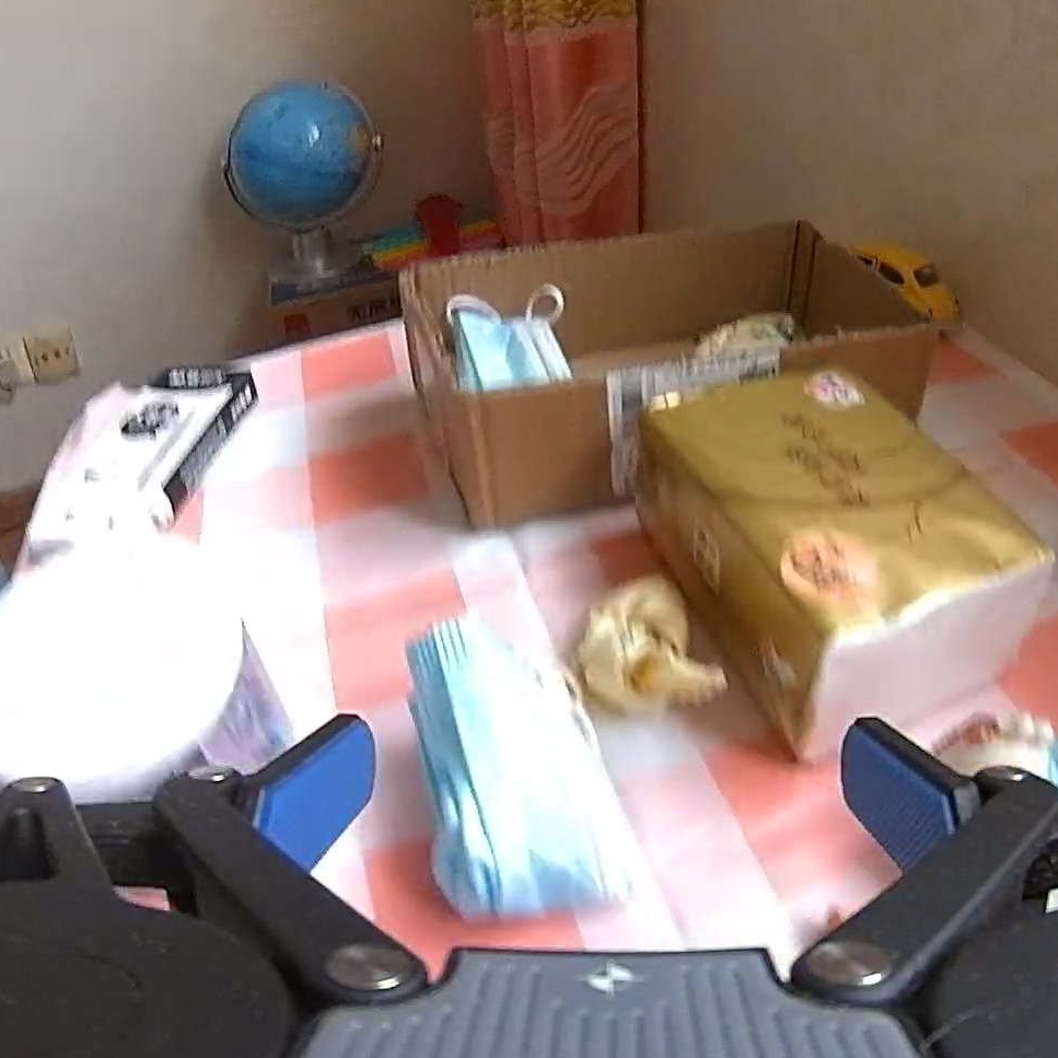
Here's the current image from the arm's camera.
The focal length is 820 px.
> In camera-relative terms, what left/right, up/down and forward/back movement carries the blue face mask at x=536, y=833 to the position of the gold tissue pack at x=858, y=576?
9.1 cm right, 6.5 cm up, 2.6 cm forward
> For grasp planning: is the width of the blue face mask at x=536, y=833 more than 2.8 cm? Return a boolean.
true
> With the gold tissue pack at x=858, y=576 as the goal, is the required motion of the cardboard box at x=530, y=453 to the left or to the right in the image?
right
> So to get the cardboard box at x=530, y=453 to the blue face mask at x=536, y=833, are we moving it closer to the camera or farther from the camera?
closer
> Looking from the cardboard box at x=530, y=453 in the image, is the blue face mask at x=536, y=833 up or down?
down
